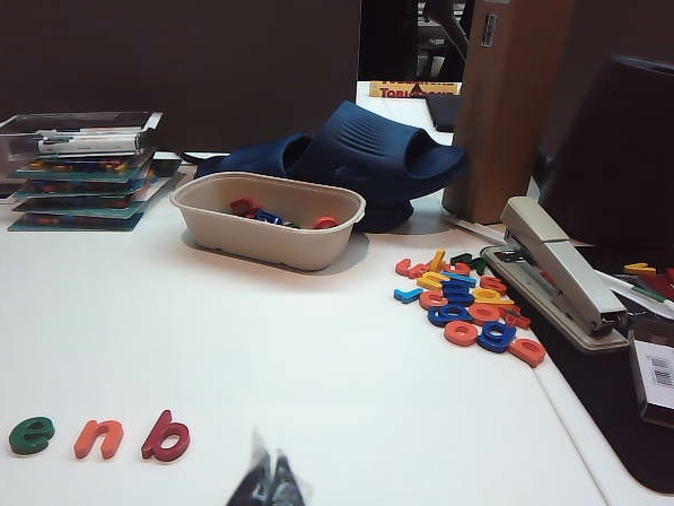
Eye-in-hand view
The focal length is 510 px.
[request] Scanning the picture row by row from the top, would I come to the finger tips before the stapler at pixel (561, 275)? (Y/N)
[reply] N
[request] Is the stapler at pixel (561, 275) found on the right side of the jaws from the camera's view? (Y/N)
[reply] Y
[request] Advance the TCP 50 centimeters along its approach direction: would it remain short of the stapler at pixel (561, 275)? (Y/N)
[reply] N
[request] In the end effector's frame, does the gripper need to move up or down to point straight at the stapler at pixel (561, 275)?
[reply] down
